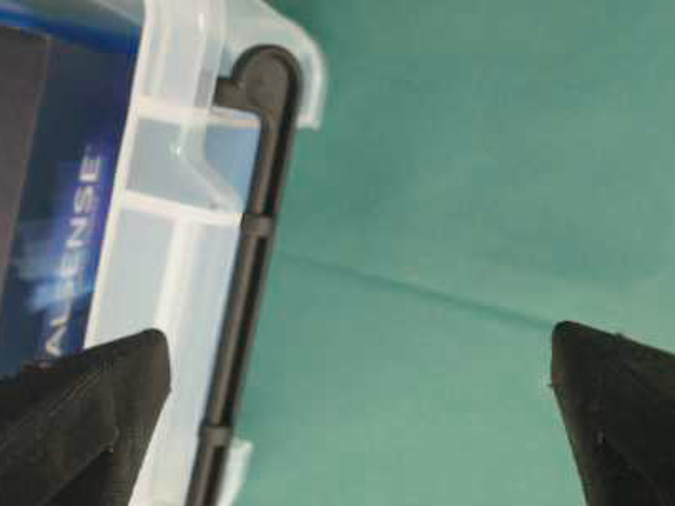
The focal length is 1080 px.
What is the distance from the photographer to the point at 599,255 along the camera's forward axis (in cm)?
38.1

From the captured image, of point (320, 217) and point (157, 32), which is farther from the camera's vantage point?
point (320, 217)

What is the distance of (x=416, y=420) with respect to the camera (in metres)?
0.398

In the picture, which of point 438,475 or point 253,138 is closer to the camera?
point 253,138

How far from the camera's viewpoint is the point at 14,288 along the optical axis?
0.293 meters

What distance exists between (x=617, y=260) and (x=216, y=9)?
0.652 ft

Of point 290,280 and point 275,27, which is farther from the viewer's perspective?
point 290,280

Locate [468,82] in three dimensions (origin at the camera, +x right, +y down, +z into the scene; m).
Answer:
(0.046, -0.060, 0.385)

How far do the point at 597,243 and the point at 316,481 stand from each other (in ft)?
0.448

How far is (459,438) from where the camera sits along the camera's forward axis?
0.395 meters

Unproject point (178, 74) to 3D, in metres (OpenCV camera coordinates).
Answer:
(-0.034, -0.038, 0.233)

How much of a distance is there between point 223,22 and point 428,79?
6.30 inches

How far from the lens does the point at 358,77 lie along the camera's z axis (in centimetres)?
39.2

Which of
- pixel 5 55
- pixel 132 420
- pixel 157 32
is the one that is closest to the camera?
pixel 132 420

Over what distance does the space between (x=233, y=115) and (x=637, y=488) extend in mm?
173

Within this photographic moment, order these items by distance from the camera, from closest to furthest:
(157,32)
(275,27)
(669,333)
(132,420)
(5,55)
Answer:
(132,420), (157,32), (5,55), (275,27), (669,333)

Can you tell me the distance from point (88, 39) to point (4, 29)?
0.274ft

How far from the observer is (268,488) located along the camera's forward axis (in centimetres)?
41.0

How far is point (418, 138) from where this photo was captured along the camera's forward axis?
1.280 feet

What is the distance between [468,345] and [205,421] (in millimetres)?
128

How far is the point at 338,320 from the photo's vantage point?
1.313ft

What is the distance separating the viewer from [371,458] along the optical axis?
15.81 inches

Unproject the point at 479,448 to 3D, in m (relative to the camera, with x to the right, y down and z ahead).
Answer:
(0.052, 0.072, 0.394)
